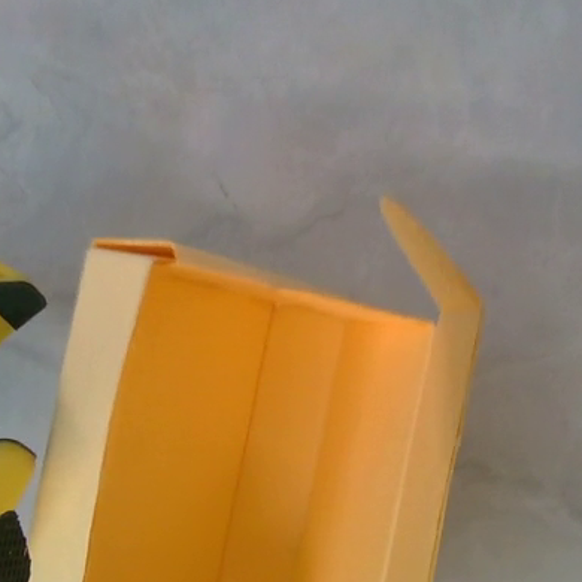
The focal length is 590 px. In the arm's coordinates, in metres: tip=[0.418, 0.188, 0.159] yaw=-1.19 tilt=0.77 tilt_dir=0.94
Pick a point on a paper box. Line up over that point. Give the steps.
Paper box: at (257, 429)
Going straight down, the gripper lands at: (489, 474)
Gap right in the picture: about -0.104 m
Gap up in the picture: about 0.017 m
Picture right, in the arm's axes = (cos(yaw), sin(yaw)) = (cos(-1.19), sin(-1.19)) = (0.372, -0.928)
Picture up, in the arm's axes = (-sin(yaw), cos(yaw)) = (0.928, 0.372)
Move = gap right * picture right + gap up * picture up = -0.104 * (0.372, -0.928) + 0.017 * (0.928, 0.372) = (-0.023, 0.103) m
Goal = tip + move = (0.418, 0.188) + (-0.023, 0.103) = (0.395, 0.291) m
Distance to move = sqrt((-0.023)^2 + 0.103^2) = 0.106 m
Lined up to begin with (within 0.02 m)? 0.106 >= 0.02, so no
